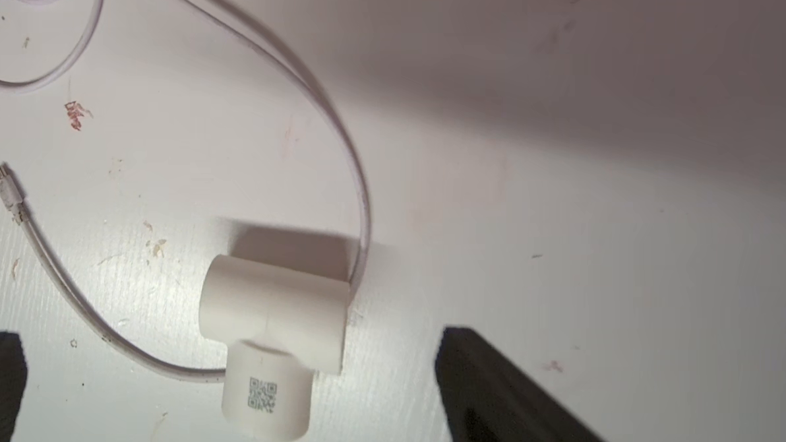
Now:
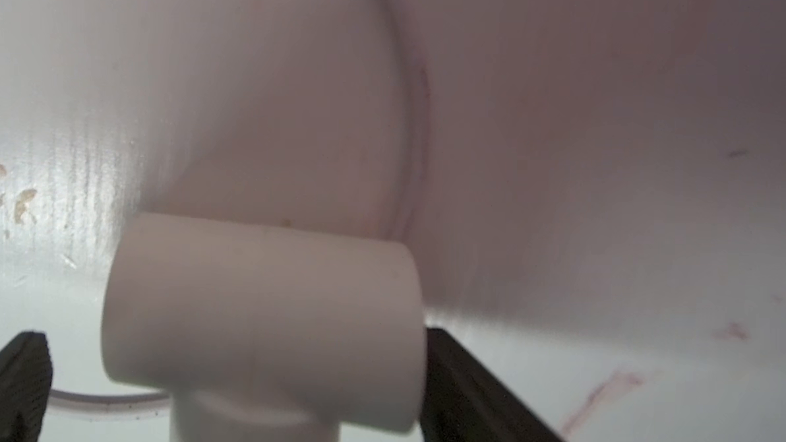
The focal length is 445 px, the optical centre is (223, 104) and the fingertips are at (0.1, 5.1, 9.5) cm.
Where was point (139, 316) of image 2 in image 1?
[216, 300]
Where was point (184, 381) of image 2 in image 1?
[233, 334]
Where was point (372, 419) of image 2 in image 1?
[326, 369]
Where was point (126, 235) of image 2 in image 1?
[211, 267]
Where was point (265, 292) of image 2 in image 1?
[275, 293]
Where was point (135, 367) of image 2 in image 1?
[214, 322]
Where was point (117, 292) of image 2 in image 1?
[208, 286]
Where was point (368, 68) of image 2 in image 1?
[338, 192]
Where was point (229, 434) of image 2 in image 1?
[253, 358]
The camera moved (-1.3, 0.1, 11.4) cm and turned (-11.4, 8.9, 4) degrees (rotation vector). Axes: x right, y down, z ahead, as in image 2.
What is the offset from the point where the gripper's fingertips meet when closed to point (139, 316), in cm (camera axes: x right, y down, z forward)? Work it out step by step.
Match in image 1: (216, 300)
Lens distortion: small, but non-square pixels can throw off triangulation
Depth by eye ~ 8.8 cm
Right of the camera ~ -1.7 cm
Down from the camera ~ 3.9 cm
From the fingertips = (right, down, depth) - fingertips = (-1.7, 3.9, 8.8) - (0.1, 5.1, 9.5) = (-1.8, -1.2, -0.7) cm
Between the fingers? maybe
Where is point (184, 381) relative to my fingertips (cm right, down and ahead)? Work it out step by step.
Match in image 1: (233, 334)
Lens distortion: small
Corrected for the turn = (233, 334) rotated by (11.4, -8.9, -4) degrees = (177, 233)
Parallax in y = 233 - 381 = -148 px
Pixels from centre = 233 - 104 = 129 px
Depth = (focal length * move down - pixels from centre * move ahead) / parallax = (445 * 0.1 - 129 * 11.4) / (-148) = (44.5 - 1470.6) / (-148) = -1426.1 / (-148) = 9.6 cm
Right of the camera ~ -0.9 cm
Down from the camera ~ 5.6 cm
From the fingertips = (right, down, depth) - fingertips = (-0.9, 5.6, 9.6) - (0.1, 5.1, 9.5) = (-1.0, 0.5, 0.1) cm
Between the fingers? yes
